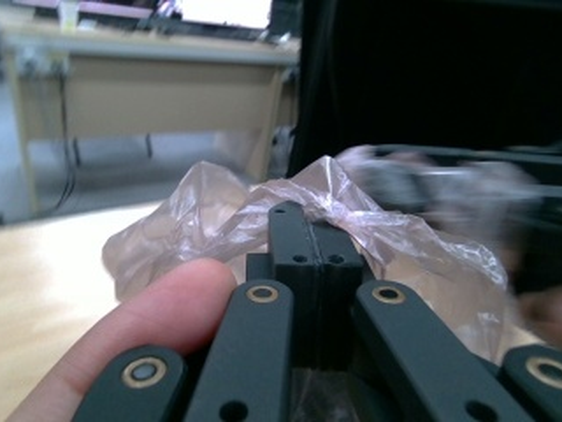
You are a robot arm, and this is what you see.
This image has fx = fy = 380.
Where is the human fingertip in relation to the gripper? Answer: The fingertip is next to the gripper, on its left side.
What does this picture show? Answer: A dark gripper pinches a crumpled clear plastic bag above a light wooden surface, with a fingertip beside it and a desk in the background.
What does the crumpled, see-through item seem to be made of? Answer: Thin clear plastic
Which of these is closer to the viewer: the spot at pixel 431,327 or the desk @ 150,80? Return JSON. Answer: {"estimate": "spot at pixel 431,327"}
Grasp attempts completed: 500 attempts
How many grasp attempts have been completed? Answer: 500 attempts
